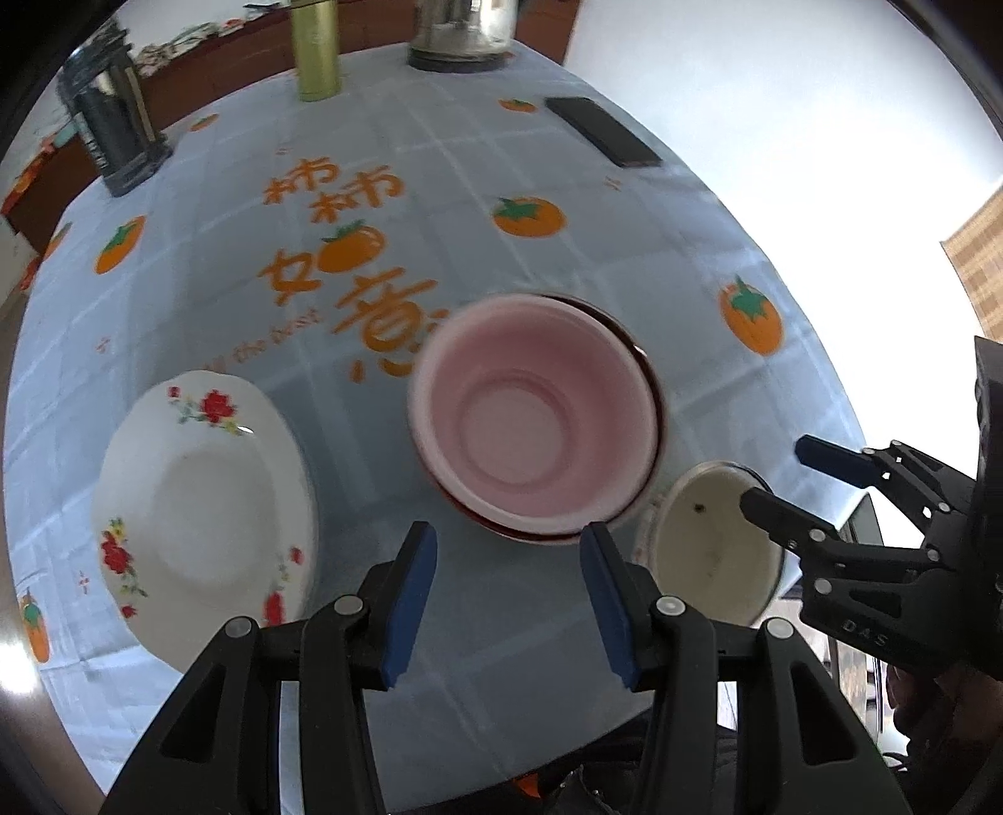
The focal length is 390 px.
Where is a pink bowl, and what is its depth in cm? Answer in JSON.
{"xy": [531, 409], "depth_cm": 22.7}
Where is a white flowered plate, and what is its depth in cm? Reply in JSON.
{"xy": [204, 519], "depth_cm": 17.8}
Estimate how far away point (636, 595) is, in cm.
7.8
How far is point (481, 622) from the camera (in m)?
0.202
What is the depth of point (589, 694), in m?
0.197
